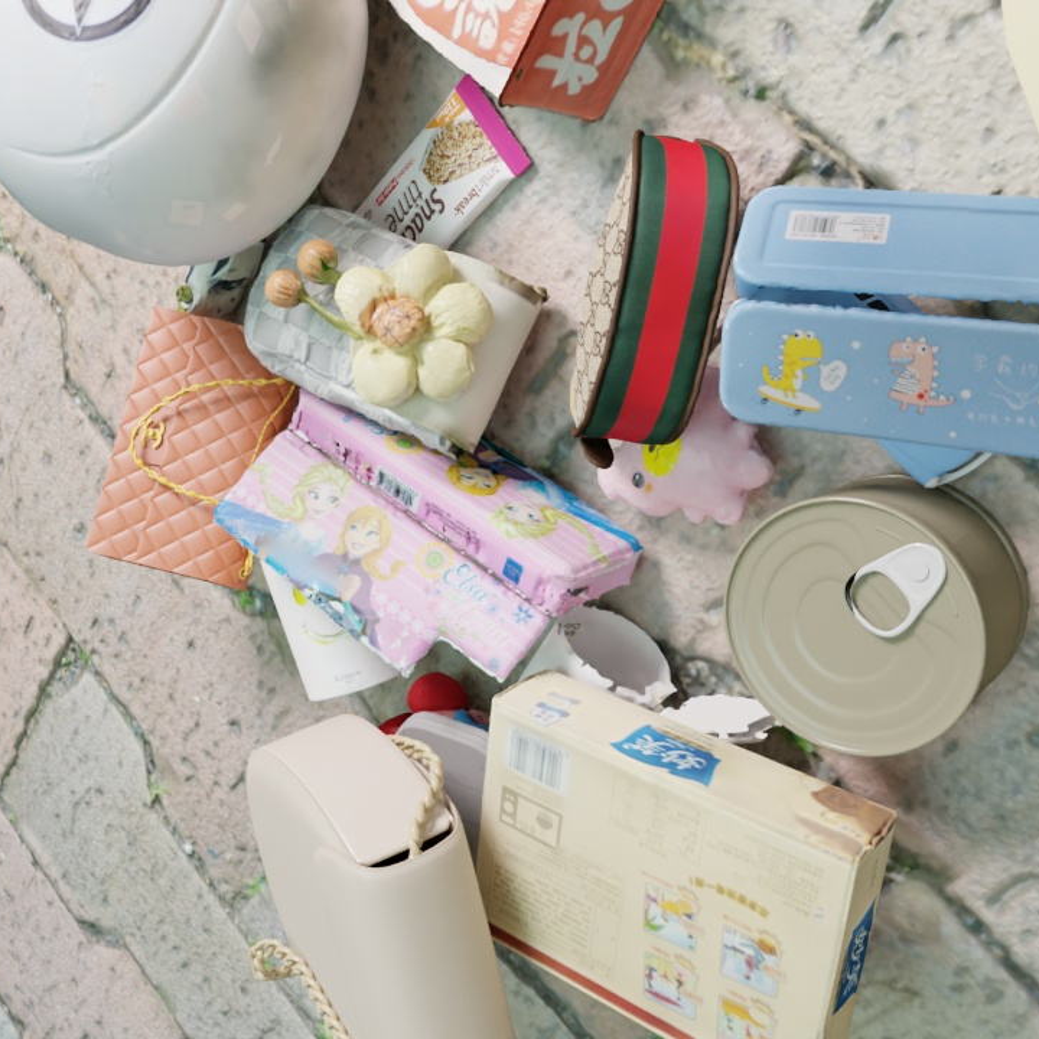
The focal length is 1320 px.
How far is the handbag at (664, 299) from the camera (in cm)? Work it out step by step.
Endpoints: (673, 136), (606, 468)
Physical span: about 17.4 cm
Span in pixels = sqrt((673 - 606)^2 + (468 - 136)^2) = 339 px
Depth = focal length * physical span / span in pixels = 1320 * 17.4 / 339 = 67.8 cm
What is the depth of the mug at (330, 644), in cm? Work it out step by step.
Endpoints: (262, 561), (400, 676)
Physical span: about 12.1 cm
Span in pixels = sqrt((400 - 262)^2 + (676 - 561)^2) = 180 px
Depth = focal length * physical span / span in pixels = 1320 * 12.1 / 180 = 88.7 cm
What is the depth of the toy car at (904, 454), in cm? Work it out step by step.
Endpoints: (753, 286), (939, 486)
Physical span: about 13.1 cm
Span in pixels = sqrt((939 - 753)^2 + (486 - 286)^2) = 273 px
Depth = focal length * physical span / span in pixels = 1320 * 13.1 / 273 = 63.3 cm
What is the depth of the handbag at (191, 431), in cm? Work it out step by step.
Endpoints: (228, 321), (164, 572)
Physical span: about 17.5 cm
Span in pixels = sqrt((228 - 164)^2 + (572 - 321)^2) = 259 px
Depth = focal length * physical span / span in pixels = 1320 * 17.5 / 259 = 89.2 cm
